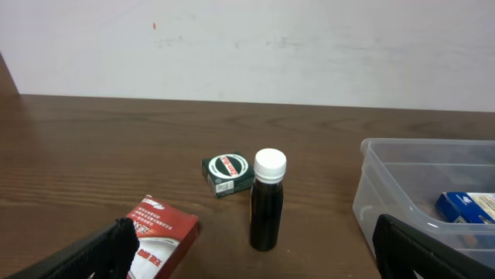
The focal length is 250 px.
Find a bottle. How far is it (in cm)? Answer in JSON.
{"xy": [271, 161], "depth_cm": 22.9}
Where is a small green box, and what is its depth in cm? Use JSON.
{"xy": [227, 170], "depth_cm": 35.0}
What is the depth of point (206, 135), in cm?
48.2
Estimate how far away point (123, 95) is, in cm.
61.6
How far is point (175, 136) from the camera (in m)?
0.47
